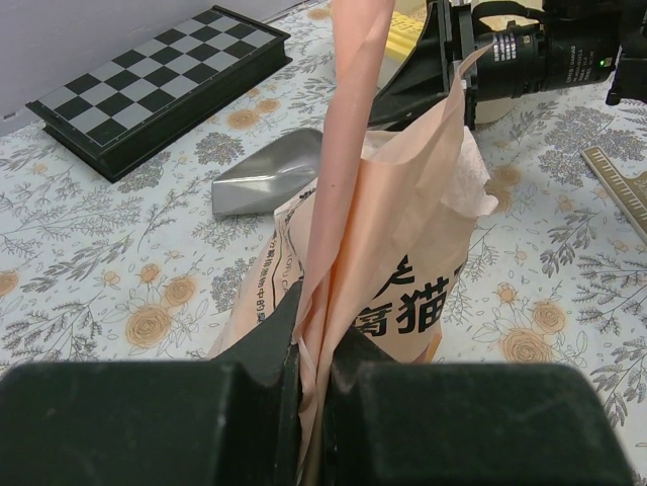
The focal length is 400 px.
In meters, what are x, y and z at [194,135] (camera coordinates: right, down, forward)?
(-0.152, -0.140, 0.496)

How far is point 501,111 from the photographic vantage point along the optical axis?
1.539 feet

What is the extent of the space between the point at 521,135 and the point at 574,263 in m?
0.184

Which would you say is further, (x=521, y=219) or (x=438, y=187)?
(x=521, y=219)

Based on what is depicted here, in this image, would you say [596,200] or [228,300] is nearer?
[228,300]

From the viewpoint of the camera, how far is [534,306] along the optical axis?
35.2 centimetres

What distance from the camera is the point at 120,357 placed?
0.335 metres

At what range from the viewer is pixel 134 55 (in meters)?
0.538

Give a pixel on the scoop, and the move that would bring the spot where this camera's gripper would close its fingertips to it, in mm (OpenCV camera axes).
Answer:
(268, 177), offset (-50, -94, 286)

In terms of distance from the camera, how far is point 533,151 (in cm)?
46.3

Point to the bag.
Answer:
(404, 263)

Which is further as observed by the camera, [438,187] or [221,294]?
[221,294]

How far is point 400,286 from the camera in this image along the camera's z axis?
168 mm

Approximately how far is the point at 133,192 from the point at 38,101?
187 millimetres

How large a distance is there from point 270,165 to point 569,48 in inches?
11.35

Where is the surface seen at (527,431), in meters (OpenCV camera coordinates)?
(0.016, 0.014, 0.030)

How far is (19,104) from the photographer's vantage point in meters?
0.521

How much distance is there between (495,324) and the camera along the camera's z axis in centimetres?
34.3

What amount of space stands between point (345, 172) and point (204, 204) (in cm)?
37.3
